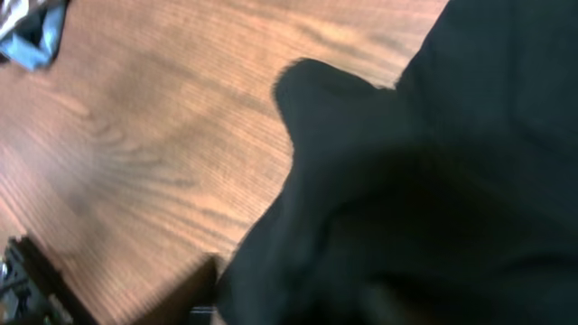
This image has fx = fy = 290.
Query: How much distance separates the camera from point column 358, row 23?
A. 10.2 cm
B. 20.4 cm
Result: B
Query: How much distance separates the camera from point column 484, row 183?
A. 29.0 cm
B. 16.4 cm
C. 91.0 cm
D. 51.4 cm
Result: B
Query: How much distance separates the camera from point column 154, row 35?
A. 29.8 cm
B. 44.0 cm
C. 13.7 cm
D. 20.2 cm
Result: A
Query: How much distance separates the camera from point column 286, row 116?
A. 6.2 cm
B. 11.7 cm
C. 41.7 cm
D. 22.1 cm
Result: D
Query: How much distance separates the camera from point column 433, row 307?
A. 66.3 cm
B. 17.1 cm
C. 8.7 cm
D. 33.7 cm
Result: B
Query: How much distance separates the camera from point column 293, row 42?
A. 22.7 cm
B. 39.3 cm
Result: A
